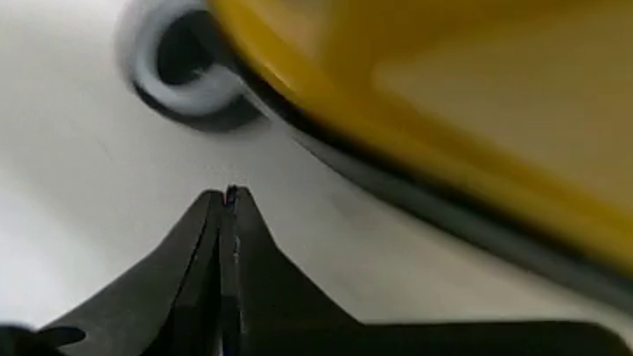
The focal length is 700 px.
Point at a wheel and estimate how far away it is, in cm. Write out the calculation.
Location: (174, 74)
Opposite edges: (134, 88), (211, 50)
Apparent span = √((211 − 134)² + (88 − 50)²) = 86 px
True span ≈ 3.1 cm
Distance = focal length × true span ÷ apparent span = 700 × 3.1 ÷ 86 = 25.2 cm
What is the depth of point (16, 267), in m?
0.286
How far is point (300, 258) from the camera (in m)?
0.263
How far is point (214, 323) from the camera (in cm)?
8.6
